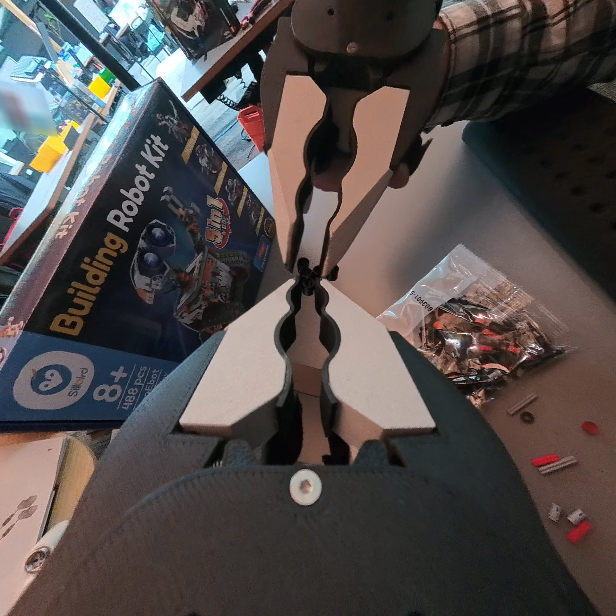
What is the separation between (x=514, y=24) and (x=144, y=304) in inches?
14.90

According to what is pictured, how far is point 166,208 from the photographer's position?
261 millimetres

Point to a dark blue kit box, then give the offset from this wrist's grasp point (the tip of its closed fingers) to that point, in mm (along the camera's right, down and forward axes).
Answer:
[133, 266], offset (-160, -22, 86)

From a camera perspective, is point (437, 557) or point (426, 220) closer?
point (437, 557)

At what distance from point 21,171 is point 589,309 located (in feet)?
15.866

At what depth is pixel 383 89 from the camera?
13.1 cm

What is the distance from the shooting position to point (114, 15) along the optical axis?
3.870m

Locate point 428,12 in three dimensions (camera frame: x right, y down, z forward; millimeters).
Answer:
(58, -143, 125)

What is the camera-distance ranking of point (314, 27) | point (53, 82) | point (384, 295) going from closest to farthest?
point (314, 27)
point (384, 295)
point (53, 82)

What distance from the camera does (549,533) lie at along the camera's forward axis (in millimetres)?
172

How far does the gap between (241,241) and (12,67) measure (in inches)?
132.43

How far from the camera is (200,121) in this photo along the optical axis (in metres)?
2.918

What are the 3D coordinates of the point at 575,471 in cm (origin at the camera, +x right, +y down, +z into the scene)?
(18.2, 11.1, 17.6)

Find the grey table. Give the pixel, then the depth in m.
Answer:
[416, 226], 0.303 m

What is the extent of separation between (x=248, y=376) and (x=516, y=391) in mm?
230

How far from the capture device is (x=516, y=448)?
19.4 cm

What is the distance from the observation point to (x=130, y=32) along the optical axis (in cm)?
382.3

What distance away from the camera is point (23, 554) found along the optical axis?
0.156m

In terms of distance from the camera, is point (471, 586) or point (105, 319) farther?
point (105, 319)
